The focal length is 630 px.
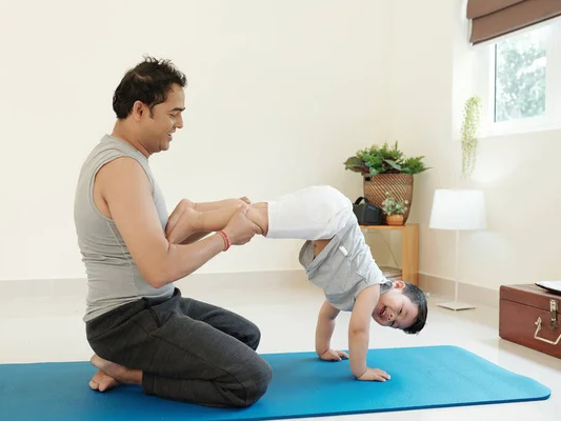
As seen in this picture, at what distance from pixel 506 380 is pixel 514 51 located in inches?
96.0

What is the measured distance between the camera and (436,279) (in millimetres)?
4509

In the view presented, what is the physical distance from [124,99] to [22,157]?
266 cm

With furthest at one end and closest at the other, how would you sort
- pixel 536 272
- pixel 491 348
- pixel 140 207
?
pixel 536 272
pixel 491 348
pixel 140 207

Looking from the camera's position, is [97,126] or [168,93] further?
[97,126]

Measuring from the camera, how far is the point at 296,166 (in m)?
5.04

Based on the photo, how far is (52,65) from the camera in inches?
177

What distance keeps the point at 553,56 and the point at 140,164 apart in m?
2.71

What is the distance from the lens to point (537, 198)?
360 centimetres

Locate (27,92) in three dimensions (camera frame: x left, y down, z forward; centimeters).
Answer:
(180, -84, 445)

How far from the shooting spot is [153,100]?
2096mm

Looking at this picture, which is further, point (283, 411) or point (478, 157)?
point (478, 157)

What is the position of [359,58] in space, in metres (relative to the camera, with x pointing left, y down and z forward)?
(-0.65, -1.25, 5.16)

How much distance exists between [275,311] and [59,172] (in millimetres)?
1892

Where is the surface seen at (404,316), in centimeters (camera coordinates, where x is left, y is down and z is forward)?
(-49, 42, 246)

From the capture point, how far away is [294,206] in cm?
236

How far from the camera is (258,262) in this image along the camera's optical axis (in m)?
4.95

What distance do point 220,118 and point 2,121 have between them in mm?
1558

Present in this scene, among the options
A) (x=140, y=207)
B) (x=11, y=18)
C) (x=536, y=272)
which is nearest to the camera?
(x=140, y=207)

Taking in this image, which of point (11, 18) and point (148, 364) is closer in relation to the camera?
point (148, 364)

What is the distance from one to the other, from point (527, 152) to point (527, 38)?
78 centimetres

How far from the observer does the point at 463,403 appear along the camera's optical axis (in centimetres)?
215

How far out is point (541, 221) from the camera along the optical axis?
3.57m
